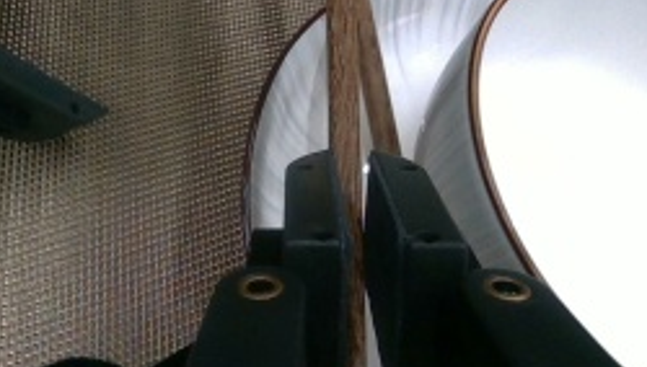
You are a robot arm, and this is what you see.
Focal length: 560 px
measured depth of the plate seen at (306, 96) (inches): 6.5
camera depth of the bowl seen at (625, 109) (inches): 6.3
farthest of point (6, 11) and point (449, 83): point (6, 11)
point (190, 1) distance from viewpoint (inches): 7.6
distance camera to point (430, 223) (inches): 3.2
